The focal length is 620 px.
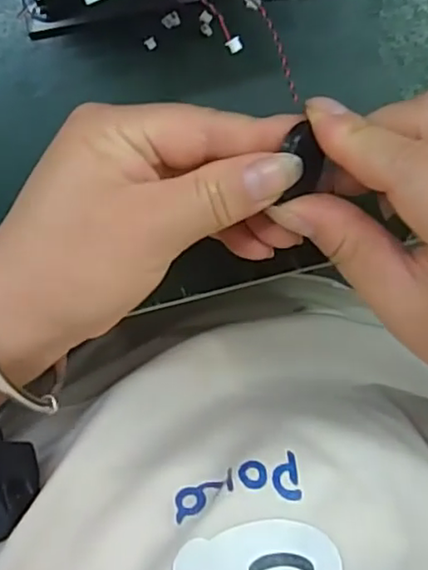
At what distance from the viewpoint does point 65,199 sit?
191 millimetres

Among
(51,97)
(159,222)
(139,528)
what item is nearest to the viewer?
(159,222)

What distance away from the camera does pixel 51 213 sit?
19.1 centimetres

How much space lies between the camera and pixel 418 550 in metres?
0.218

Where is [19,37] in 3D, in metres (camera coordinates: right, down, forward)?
(-0.085, -0.108, 0.252)

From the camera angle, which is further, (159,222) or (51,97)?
(51,97)

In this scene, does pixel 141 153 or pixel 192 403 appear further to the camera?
pixel 192 403

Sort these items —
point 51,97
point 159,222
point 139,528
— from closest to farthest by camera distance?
point 159,222 < point 139,528 < point 51,97

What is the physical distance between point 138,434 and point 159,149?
113mm

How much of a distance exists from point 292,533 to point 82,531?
0.227 feet

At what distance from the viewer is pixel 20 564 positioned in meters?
0.195

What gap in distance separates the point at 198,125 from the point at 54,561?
143 millimetres

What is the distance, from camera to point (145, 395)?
26.2cm

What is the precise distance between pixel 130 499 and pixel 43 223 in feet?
0.335

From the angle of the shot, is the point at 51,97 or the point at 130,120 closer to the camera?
the point at 130,120

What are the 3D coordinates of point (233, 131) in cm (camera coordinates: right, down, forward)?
(0.6, -5.1, 20.0)

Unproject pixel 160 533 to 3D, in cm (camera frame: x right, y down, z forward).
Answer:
(-1.8, 8.0, 21.8)

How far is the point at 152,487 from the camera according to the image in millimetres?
232

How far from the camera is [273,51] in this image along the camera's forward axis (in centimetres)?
26.9

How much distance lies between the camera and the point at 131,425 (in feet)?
0.820

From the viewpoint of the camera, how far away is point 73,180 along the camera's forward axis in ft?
0.626

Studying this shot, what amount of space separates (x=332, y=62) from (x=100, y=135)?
136 mm

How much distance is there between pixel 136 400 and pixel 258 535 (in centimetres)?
6.9
